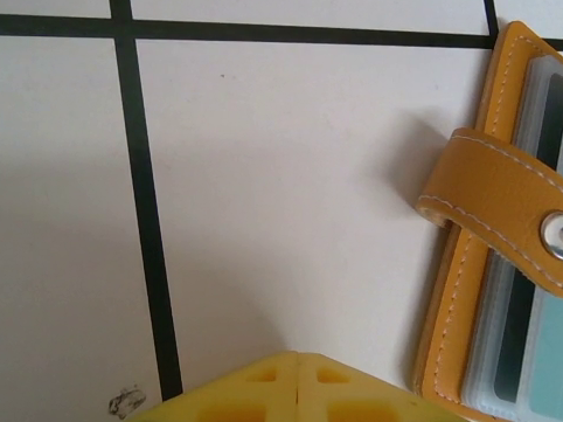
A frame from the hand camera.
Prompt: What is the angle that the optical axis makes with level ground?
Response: Around 67°.

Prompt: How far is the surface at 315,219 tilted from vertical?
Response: Around 90°.

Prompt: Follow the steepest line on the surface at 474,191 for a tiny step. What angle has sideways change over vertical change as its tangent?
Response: Around 42°.

